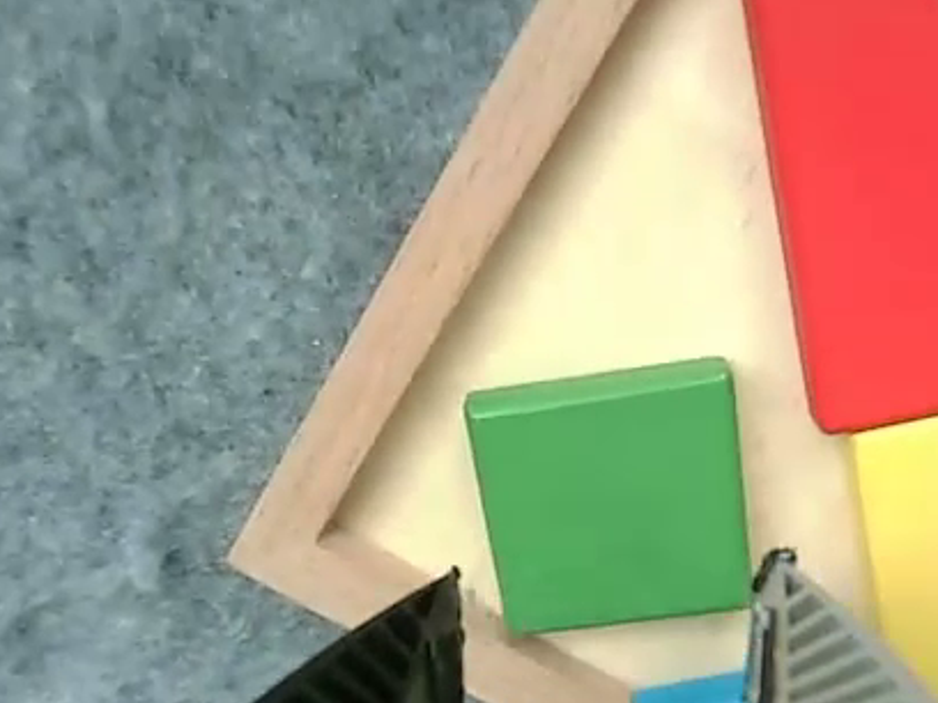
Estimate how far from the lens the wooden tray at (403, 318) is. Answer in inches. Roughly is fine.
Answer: approx. 5 in
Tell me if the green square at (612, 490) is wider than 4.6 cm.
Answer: no
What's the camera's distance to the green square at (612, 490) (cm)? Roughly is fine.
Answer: approx. 14 cm
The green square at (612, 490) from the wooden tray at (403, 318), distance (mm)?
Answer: approx. 36 mm
